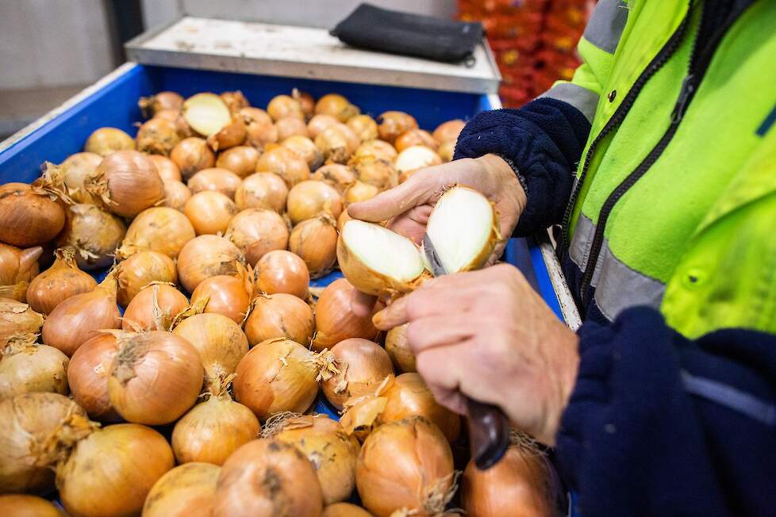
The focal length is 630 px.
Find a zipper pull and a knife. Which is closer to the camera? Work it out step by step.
Zipper pull: at (683, 98), depth: about 56.2 cm
Knife: at (477, 410), depth: about 47.1 cm
Comparison: 47.1 < 56.2
Answer: knife
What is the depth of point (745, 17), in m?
0.51
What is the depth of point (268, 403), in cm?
66.8
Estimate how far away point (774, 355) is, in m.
0.41
